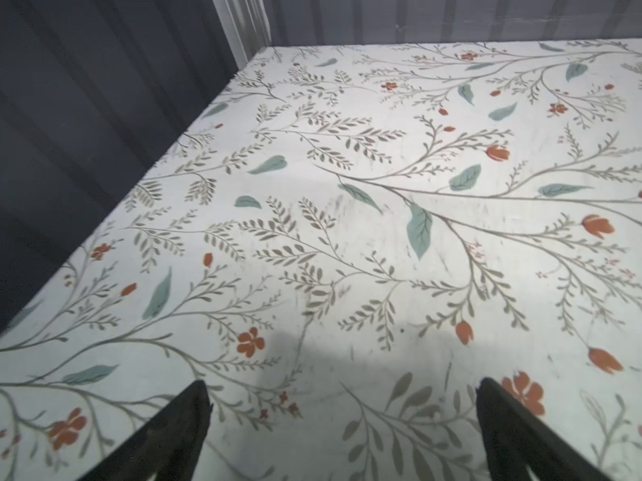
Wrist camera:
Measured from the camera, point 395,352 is 12.7 cm away.
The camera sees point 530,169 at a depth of 17.3 cm.
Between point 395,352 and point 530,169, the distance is 15.0 cm.
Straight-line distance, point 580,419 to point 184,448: 14.4 cm.
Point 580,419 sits 9.8 cm from the camera.
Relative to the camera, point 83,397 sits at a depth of 14.6 cm.
